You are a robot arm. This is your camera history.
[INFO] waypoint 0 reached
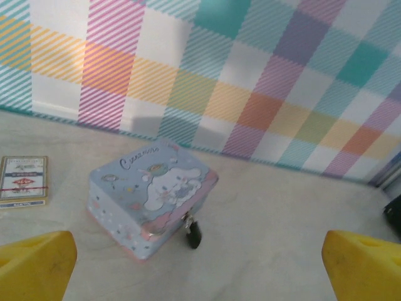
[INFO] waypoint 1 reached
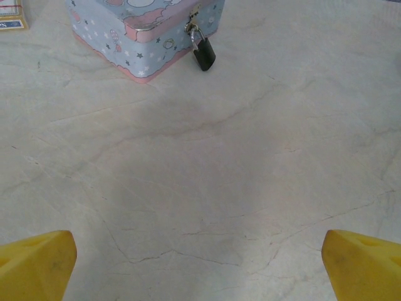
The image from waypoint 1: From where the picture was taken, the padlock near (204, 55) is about 307 millimetres away.
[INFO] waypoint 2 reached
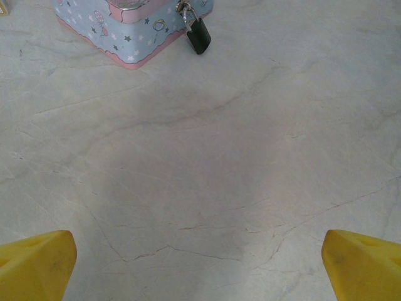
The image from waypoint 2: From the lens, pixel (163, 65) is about 283 millimetres away.
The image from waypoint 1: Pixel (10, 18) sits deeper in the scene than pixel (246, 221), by 50 millimetres.
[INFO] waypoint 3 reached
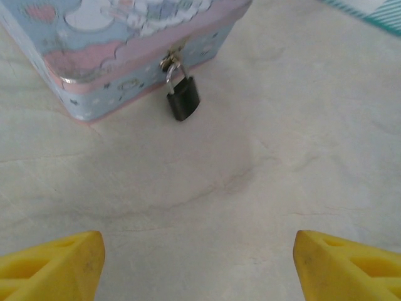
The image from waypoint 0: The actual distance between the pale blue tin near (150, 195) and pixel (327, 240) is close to 272 millimetres.
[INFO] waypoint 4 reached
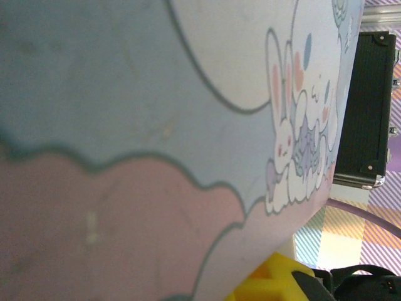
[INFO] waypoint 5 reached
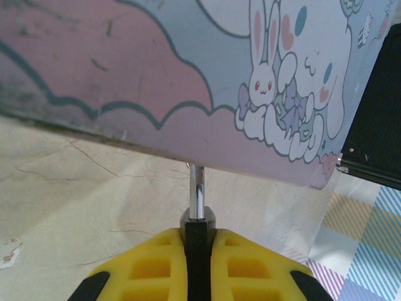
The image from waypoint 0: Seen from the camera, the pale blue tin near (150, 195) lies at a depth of 339 millimetres.
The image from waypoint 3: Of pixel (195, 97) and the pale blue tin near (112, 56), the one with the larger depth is pixel (195, 97).
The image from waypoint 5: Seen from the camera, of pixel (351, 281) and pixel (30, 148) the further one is pixel (351, 281).
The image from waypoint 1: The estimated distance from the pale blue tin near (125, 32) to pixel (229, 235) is 217 millimetres.
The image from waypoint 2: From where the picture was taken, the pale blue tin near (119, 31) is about 231 millimetres away.
